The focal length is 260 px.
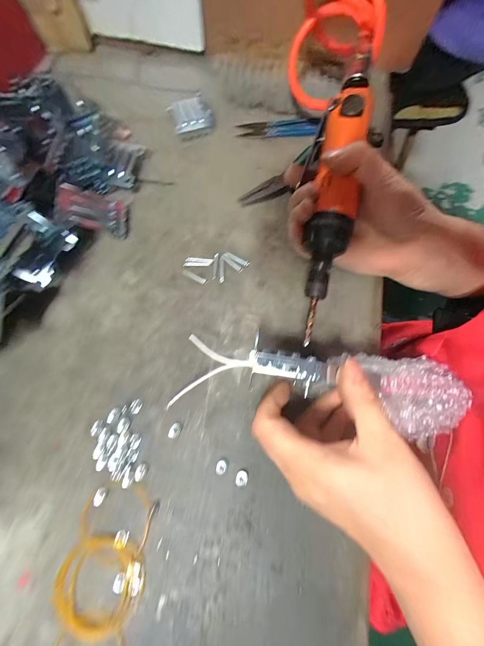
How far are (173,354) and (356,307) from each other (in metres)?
0.182

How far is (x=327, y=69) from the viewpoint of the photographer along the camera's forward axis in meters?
0.334

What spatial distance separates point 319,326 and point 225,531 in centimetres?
18.7

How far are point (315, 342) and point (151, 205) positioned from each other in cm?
23.4

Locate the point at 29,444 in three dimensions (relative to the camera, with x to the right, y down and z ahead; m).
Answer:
(-0.181, 0.103, 0.219)

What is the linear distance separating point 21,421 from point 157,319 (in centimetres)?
14.4

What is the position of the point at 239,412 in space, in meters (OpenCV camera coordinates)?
(-0.003, 0.078, 0.225)

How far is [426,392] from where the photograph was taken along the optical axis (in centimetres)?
18.1

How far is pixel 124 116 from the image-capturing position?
33.0 centimetres

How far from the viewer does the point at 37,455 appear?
21.6 cm

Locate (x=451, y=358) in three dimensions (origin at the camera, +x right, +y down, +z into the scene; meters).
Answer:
(0.165, 0.028, 0.202)

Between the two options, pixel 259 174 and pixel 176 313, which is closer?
pixel 176 313

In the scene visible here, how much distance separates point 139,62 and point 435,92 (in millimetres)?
800

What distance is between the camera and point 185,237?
28.1 centimetres

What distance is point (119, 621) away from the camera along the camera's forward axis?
180 millimetres

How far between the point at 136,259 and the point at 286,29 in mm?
401

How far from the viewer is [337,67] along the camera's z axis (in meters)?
0.329

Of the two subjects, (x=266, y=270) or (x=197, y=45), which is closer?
(x=266, y=270)

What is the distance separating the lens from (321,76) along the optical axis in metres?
0.343

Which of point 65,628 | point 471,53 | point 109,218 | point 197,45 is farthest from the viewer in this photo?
point 471,53

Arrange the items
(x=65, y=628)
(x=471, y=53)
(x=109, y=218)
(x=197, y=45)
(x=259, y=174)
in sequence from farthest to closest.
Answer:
(x=471, y=53)
(x=197, y=45)
(x=259, y=174)
(x=109, y=218)
(x=65, y=628)

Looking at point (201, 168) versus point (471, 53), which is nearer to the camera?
point (201, 168)

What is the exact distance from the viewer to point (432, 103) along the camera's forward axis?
0.727m
